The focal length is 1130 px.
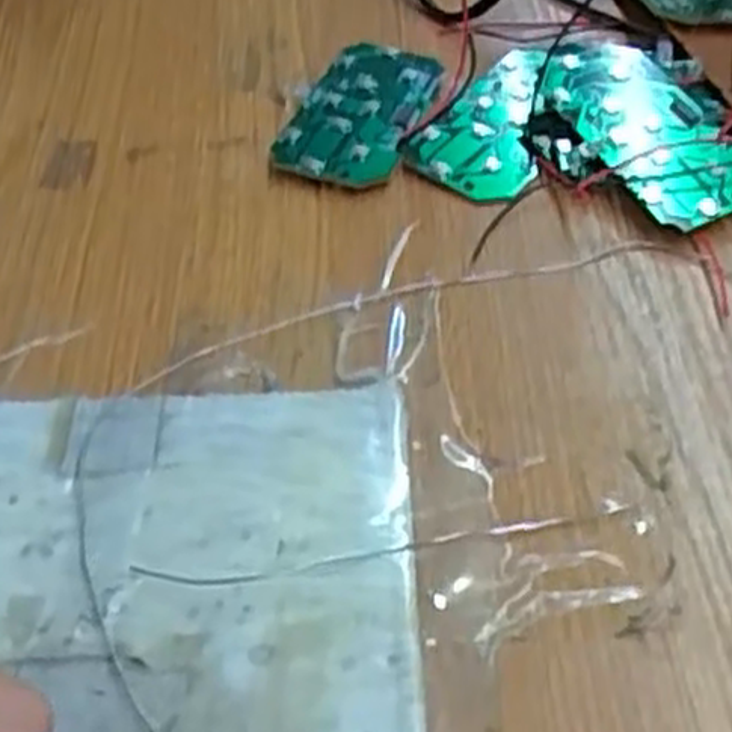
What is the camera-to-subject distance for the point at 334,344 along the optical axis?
0.286 metres

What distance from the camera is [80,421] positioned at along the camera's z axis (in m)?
0.265

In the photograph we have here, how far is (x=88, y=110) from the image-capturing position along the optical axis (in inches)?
14.24

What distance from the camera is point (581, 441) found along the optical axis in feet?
0.867

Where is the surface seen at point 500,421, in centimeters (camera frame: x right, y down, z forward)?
(3.1, 1.3, 26.7)

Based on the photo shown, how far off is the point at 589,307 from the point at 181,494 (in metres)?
0.116

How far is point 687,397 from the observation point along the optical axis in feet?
0.892

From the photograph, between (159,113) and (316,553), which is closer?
(316,553)

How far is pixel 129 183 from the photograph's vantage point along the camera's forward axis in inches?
13.29

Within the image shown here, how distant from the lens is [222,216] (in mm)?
321

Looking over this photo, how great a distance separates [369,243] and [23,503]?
11.7cm

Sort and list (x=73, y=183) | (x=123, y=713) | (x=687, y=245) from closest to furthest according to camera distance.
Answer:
(x=123, y=713)
(x=687, y=245)
(x=73, y=183)

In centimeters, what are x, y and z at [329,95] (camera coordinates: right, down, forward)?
(-1.2, -8.6, 35.4)

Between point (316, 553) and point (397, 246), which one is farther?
point (397, 246)

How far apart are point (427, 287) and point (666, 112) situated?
9.5 cm

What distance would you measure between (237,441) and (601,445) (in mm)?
84

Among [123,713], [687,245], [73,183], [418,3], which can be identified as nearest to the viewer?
[123,713]

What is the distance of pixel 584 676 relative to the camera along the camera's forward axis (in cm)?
22.7

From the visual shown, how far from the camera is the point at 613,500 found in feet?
0.833

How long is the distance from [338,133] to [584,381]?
0.117 m

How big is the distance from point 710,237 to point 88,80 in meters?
0.209

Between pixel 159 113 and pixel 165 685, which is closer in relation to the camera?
pixel 165 685

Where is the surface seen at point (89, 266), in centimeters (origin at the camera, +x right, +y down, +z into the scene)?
(-7.6, -2.8, 31.0)
